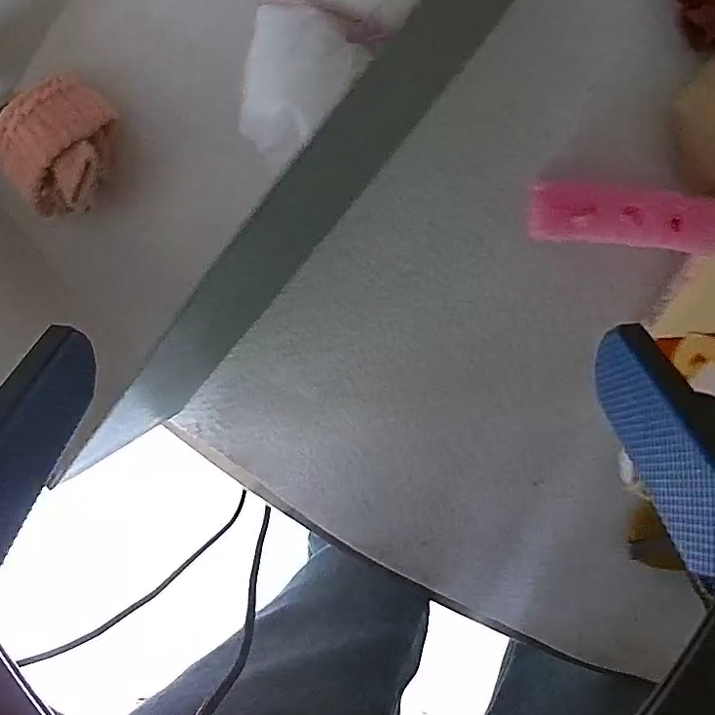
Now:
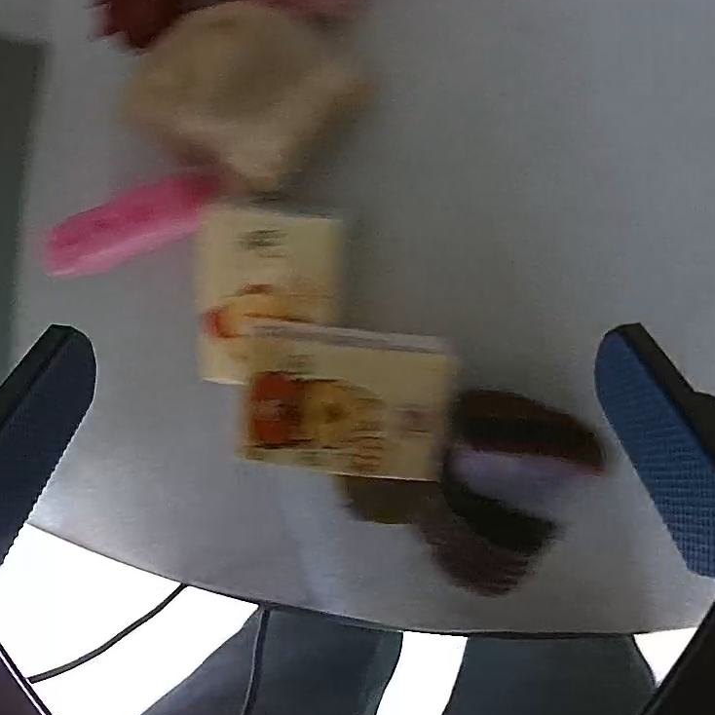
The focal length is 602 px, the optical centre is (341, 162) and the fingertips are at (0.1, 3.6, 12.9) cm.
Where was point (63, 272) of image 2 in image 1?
[546, 236]
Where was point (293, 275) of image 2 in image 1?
out of view
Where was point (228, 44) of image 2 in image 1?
out of view
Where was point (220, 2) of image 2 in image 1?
out of view
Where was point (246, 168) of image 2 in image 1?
out of view
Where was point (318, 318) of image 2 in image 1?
out of view
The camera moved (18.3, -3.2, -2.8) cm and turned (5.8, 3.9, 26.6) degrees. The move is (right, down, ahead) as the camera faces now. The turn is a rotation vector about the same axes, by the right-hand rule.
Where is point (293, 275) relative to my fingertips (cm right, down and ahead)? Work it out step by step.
In image 1: out of view, so can't triangulate
Depth by eye ≈ 22.5 cm
Right of the camera = (x − centre x) × depth / focal length = (293 − 341) × 22.5 / 602 = -1.8 cm
Down from the camera = (y − centre y) × depth / focal length = (275 − 162) × 22.5 / 602 = 4.2 cm
Offset = (right, down, depth) − fingertips = (-1.8, 4.2, 22.5) − (0.1, 3.6, 12.9) = (-1.9, 0.6, 9.6) cm
Between the fingers? no
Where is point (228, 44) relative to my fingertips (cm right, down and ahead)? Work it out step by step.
In image 1: out of view, so can't triangulate
Depth by eye ≈ 20.8 cm
Right of the camera ≈ -4.0 cm
Down from the camera ≈ -4.2 cm
Offset = (right, down, depth) − fingertips = (-4.0, -4.2, 20.8) − (0.1, 3.6, 12.9) = (-4.1, -7.8, 7.9) cm
Between the fingers? no
